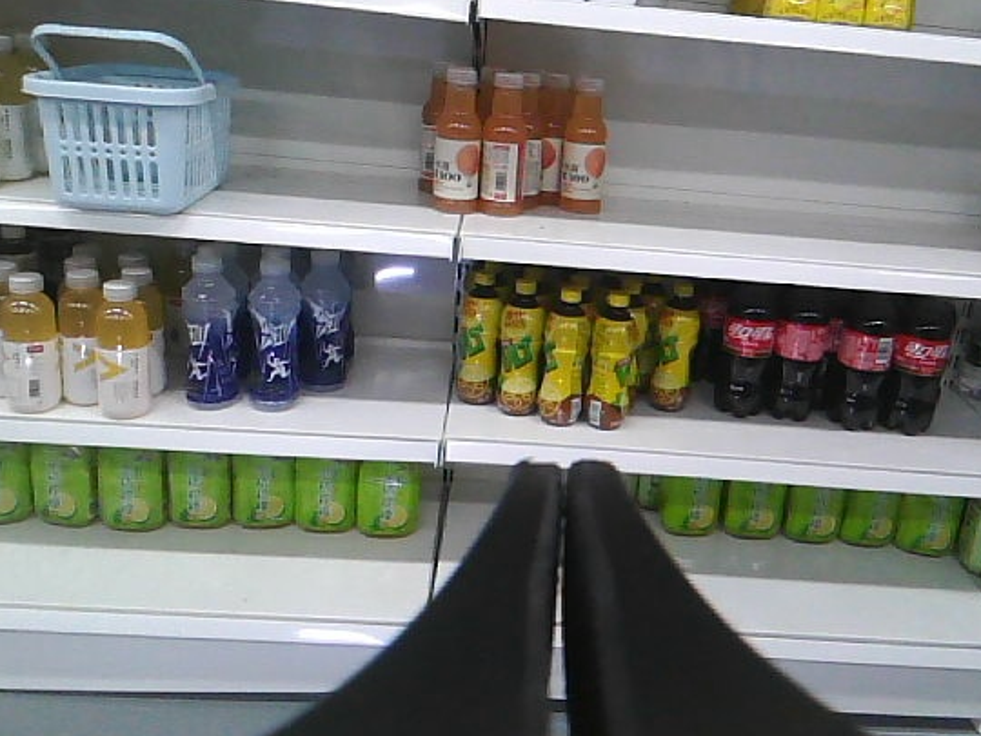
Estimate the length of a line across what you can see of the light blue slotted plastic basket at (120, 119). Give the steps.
Physical size ≈ 24.3 cm
Opposite edges: (40, 114), (230, 128)
Apparent size = √((230 - 40)² + (128 - 114)²) = 191 px
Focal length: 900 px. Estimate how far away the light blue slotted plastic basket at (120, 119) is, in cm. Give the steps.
Distance from the camera = focal length · physical size / apparent size = 900 · 24.3 / 191 = 114.5 cm
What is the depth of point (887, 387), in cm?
140.2
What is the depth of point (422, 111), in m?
1.449
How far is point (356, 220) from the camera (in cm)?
118.1
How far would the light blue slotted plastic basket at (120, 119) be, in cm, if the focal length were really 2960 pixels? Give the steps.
Distance from the camera = focal length · physical size / apparent size = 2960 · 24.3 / 191 = 376.6 cm
